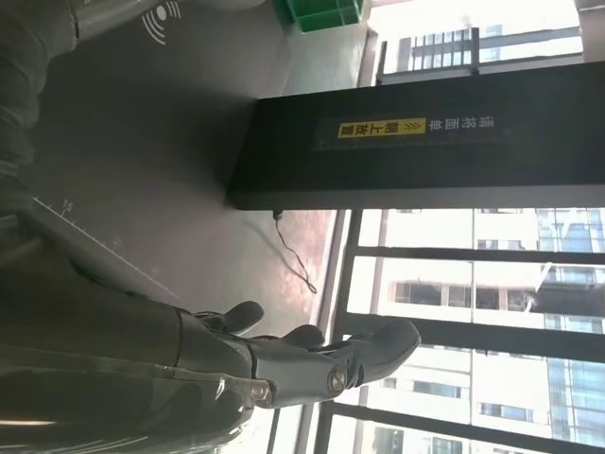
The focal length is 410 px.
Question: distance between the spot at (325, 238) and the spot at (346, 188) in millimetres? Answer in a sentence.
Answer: It's about 436 mm.

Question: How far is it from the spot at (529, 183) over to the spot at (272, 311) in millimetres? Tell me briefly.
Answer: Around 387 mm, point to point.

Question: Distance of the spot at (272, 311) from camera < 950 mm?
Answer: yep

